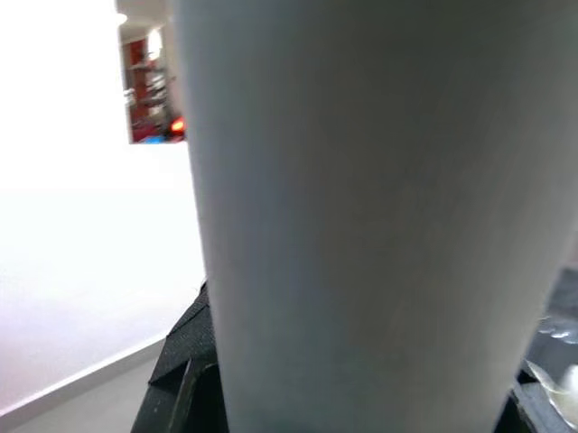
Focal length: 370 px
- What's the distance to the leg near (361, 217) from the camera position?
- Depth: 46mm.
- Which is at a greater distance from the camera, the surface at (463, 24) or the surface at (523, 398)?
- The surface at (523, 398) is farther.
- depth of the surface at (263, 45)
- Roughly 41mm.
- How far is the surface at (436, 323) to the leg near (361, 217)?
- roughly 20mm
- distance the surface at (386, 76) and the surface at (463, 24)
- Around 10mm.
- Give me the depth of the surface at (259, 144).
- I'd say 45mm.
- If I'm looking through this camera, how far away is the surface at (386, 76)?
- It's about 42mm away.
- Give me the depth of the surface at (436, 323).
- I'd say 51mm.
